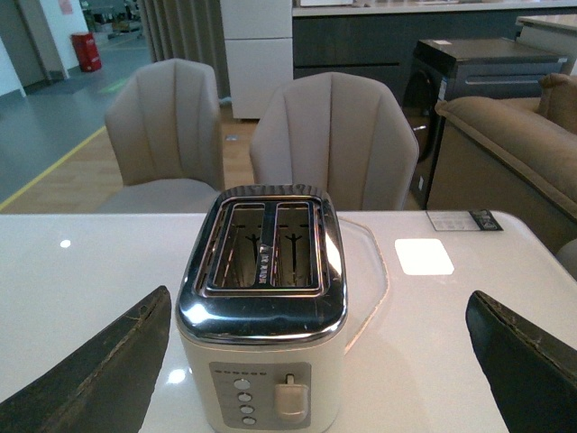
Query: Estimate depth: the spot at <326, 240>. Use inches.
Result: approx. 14.6 in
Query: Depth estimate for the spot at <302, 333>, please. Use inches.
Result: approx. 10.9 in
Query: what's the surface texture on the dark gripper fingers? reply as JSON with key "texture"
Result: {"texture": "ribbed"}
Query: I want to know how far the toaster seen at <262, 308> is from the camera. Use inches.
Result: approx. 11.6 in
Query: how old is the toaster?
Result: Can't tell from the photo.
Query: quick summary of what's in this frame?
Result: A two-slot toaster sits on a white tabletop between two dark gripper fingers, with upholstered chairs and a room behind it.
